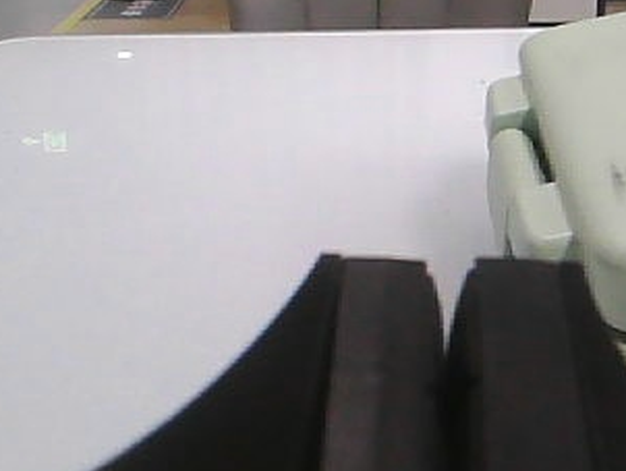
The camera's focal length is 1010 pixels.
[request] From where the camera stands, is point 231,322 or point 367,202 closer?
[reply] point 231,322
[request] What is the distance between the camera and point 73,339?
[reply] 50.2 centimeters
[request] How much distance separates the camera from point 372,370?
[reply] 9.6 centimeters
